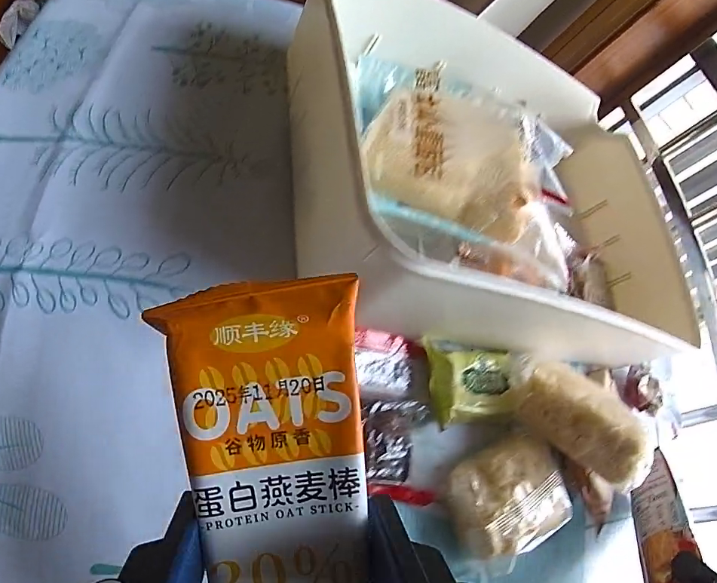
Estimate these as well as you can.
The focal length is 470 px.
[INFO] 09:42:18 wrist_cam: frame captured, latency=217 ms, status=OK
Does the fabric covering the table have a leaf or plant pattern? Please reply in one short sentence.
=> Yes, the fabric is decorated with leaf and plant motifs.
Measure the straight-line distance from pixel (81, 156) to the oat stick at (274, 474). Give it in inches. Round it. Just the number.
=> 8
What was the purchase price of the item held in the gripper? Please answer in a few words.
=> The photo cannot show that.
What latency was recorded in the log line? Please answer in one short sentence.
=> The recorded latency was 217 ms.
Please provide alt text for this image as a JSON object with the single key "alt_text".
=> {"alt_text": "A gripper holds an orange and white packaged protein oat stick near a white bin and several wrapped snacks."}
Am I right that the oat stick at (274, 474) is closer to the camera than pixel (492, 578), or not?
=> Yes
